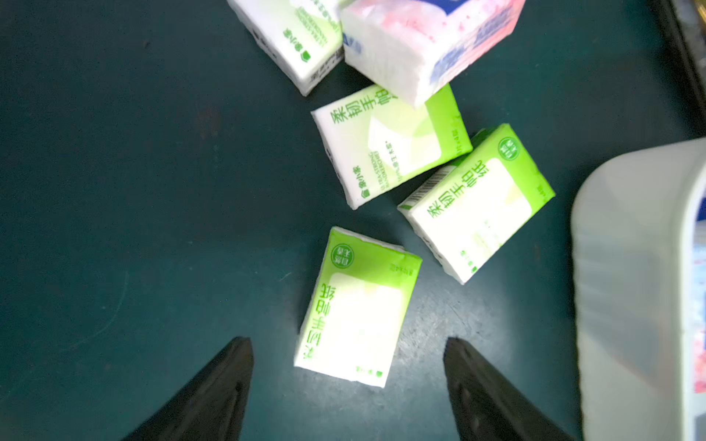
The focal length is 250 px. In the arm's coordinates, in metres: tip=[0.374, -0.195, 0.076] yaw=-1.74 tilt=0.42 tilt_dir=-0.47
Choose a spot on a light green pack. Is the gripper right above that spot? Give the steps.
Light green pack: at (368, 273)
Spot straight below the gripper: (341, 310)
Gap right in the picture ≈ 0.015 m
Gap up in the picture ≈ 0.019 m
Picture right, in the arm's axes = (cos(yaw), sin(yaw)) = (cos(-1.74), sin(-1.74)) = (-0.168, -0.986)
Picture up, in the arm's axes = (-sin(yaw), cos(yaw)) = (0.986, -0.168)
Move = gap right · picture right + gap up · picture up = 0.015 · (-0.168, -0.986) + 0.019 · (0.986, -0.168) = (0.016, -0.018) m
Target = tip + move = (0.374, -0.195) + (0.016, -0.018) = (0.390, -0.213) m
Length of the move = √(0.016² + (-0.018)²) = 0.024 m
Lined up (within 0.02 m)? 0.024 ≥ 0.02, so no
